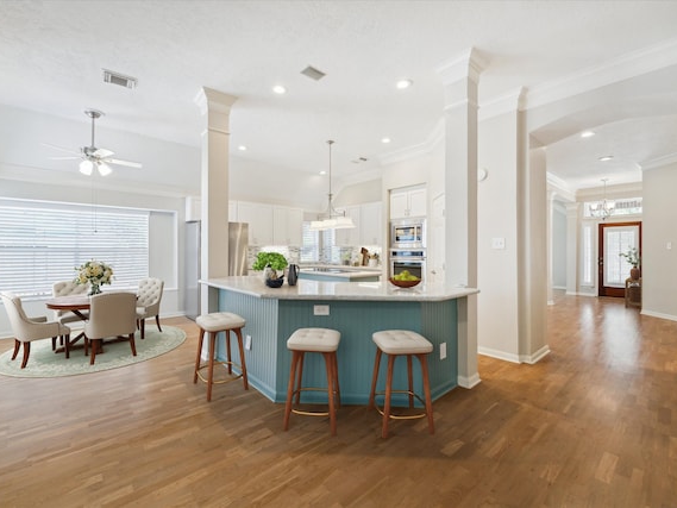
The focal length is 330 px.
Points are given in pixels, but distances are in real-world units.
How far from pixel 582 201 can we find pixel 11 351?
12.6 meters

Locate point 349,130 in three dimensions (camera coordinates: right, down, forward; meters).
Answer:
(0.15, -1.86, 4.95)

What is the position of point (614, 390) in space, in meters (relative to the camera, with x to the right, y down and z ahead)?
(2.54, 1.26, 3.12)

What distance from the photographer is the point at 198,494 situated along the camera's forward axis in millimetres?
1728

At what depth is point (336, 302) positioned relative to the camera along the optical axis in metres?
2.82

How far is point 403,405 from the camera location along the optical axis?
2.76m

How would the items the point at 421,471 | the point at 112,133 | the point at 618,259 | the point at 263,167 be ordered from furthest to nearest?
1. the point at 618,259
2. the point at 263,167
3. the point at 112,133
4. the point at 421,471

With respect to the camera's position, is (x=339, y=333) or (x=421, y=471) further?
(x=339, y=333)

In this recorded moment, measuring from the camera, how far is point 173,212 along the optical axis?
6262mm

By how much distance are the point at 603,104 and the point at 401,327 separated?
2.99m

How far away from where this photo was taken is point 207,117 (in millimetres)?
3736

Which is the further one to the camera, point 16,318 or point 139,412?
point 16,318

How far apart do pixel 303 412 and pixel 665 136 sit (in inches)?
260

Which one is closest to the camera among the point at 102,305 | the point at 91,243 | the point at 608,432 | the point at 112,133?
the point at 608,432

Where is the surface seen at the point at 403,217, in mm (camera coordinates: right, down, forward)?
(1198, -681, 6128)

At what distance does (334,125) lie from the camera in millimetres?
4747

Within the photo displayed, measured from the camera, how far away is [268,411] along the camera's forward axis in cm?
264

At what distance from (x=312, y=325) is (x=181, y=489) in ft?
4.62

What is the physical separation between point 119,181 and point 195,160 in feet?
4.29

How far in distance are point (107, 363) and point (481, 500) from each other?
3.92 metres

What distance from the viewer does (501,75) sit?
11.1 ft

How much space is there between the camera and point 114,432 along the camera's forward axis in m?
2.29

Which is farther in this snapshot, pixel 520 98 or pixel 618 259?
pixel 618 259
